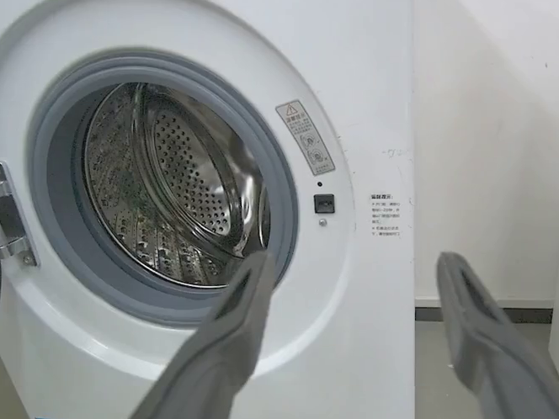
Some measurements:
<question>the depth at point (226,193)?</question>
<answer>~90.8 cm</answer>
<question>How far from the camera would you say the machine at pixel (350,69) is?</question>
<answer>~39.0 cm</answer>
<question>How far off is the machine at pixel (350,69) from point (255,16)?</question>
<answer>~10.0 cm</answer>
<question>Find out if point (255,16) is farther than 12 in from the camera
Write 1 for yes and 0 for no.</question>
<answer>1</answer>
